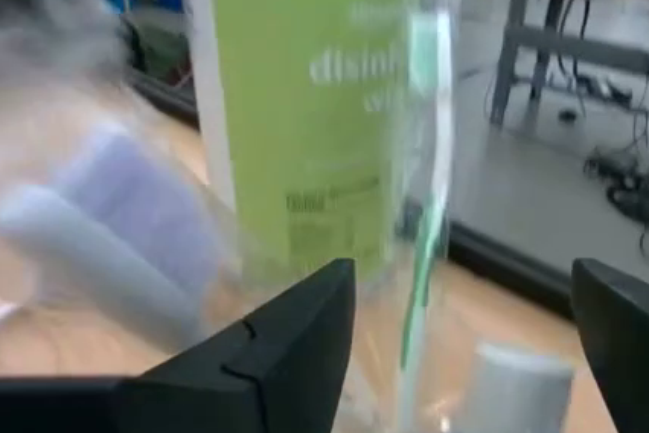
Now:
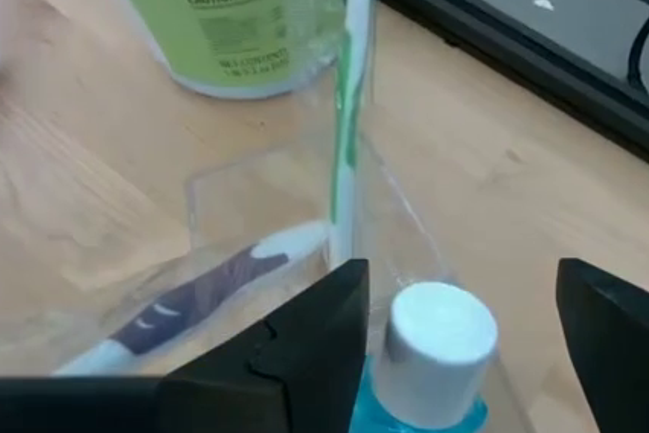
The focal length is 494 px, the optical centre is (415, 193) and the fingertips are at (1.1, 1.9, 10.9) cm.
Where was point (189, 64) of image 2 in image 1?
[265, 267]
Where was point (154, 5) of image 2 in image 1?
[257, 210]
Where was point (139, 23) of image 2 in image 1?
[234, 233]
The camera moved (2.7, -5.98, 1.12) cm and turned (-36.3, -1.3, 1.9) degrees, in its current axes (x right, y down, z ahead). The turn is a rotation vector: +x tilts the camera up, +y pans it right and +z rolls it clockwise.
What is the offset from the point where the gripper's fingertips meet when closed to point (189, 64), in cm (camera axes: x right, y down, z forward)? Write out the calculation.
Match in image 1: (265, 267)
Lens distortion: small
Corrected for the turn = (265, 267) rotated by (36.3, 1.3, -1.9) degrees = (258, -61)
Disparity in y = -61 - 64 = -125 px
Pixels from centre = -61 - 193 = -254 px
Depth = (focal length * move down - pixels from centre * move ahead) / disparity = (494 * (-5.98) - (-254) * 1.12) / (-125) = (-2954.12 - (-284.48)) / (-125) = -2669.64 / (-125) = 21.4 cm
Right of the camera = (x - centre x) * depth / focal length = (189 - 415) * 21.4 / 494 = -9.8 cm
Down from the camera = (y - centre y) * depth / focal length = (64 - 193) * 21.4 / 494 = -5.6 cm
Offset = (right, down, depth) - fingertips = (-9.8, -5.6, 21.4) - (1.1, 1.9, 10.9) = (-10.9, -7.5, 10.5) cm
Would the fingertips close on that exact spot? no
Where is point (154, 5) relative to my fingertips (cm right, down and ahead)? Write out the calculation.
Match in image 1: (257, 210)
Lens distortion: small
Corrected for the turn = (257, 210) rotated by (36.3, 1.3, -1.9) degrees = (233, -136)
Disparity in y = -136 - 5 = -141 px
Pixels from centre = -136 - 193 = -329 px
Depth = (focal length * move down - pixels from centre * move ahead) / disparity = (494 * (-5.98) - (-329) * 1.12) / (-141) = (-2954.12 - (-368.48)) / (-141) = -2585.64 / (-141) = 18.3 cm
Right of the camera = (x - centre x) * depth / focal length = (154 - 415) * 18.3 / 494 = -9.7 cm
Down from the camera = (y - centre y) * depth / focal length = (5 - 193) * 18.3 / 494 = -7.0 cm
Offset = (right, down, depth) - fingertips = (-9.7, -7.0, 18.3) - (1.1, 1.9, 10.9) = (-10.8, -8.9, 7.4) cm
Would the fingertips close on that exact spot? no
